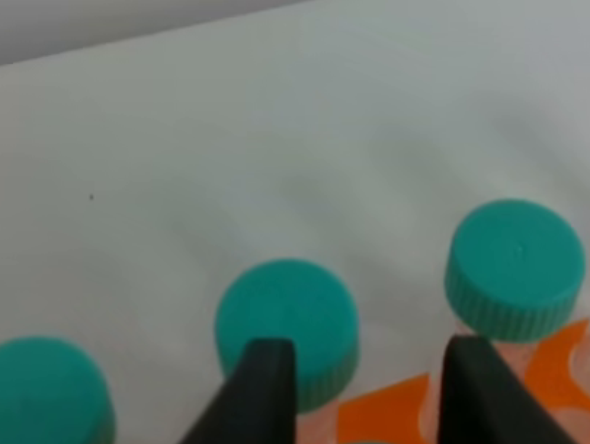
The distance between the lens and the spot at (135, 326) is 25.1 centimetres.
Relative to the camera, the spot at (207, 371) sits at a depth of 24.4 centimetres.
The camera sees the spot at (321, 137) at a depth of 29.6 centimetres.
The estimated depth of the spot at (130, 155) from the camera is 29.1 centimetres.
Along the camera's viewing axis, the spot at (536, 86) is 31.2 centimetres out.
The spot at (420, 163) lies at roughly 28.9 centimetres from the camera.
